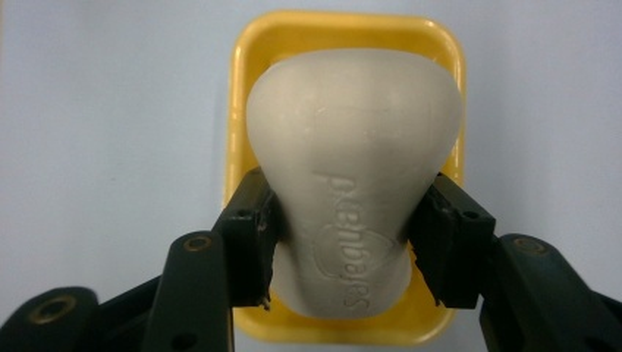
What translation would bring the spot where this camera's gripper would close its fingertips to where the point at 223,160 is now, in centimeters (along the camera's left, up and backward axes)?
(5.2, 1.4, -4.5)

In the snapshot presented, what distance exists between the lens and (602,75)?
0.534 feet

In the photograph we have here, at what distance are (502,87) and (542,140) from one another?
34mm

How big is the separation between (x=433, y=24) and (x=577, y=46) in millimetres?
97

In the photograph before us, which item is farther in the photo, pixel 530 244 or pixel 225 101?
pixel 225 101

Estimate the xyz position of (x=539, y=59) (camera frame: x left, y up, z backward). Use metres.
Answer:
(-0.117, 0.060, -0.162)

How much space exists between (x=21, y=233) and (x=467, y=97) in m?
0.231

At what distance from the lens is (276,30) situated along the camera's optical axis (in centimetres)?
12.6

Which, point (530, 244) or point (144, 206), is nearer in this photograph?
point (530, 244)

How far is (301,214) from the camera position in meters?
0.070

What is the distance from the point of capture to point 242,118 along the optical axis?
12.5 centimetres

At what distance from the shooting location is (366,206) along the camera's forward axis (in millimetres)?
66

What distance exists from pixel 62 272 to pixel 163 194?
62mm

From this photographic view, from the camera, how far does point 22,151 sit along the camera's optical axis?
0.511 feet

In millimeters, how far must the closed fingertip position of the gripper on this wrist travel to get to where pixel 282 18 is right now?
72

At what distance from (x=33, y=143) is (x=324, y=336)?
0.544ft

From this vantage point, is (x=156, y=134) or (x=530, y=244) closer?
(x=530, y=244)

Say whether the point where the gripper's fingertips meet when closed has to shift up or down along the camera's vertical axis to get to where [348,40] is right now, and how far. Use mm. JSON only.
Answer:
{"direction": "up", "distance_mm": 62}

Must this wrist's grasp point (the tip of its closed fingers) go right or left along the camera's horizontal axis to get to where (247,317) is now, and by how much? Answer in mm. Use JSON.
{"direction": "left", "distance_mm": 33}

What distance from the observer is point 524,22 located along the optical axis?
6.39 inches

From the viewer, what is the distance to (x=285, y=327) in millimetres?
122

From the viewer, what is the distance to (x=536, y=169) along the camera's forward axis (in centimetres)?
16.1

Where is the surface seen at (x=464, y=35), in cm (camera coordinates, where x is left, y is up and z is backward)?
(-7.8, 7.1, -16.1)

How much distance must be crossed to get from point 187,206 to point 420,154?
12.7 centimetres

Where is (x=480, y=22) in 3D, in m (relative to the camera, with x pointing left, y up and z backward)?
(-0.087, 0.078, -0.162)
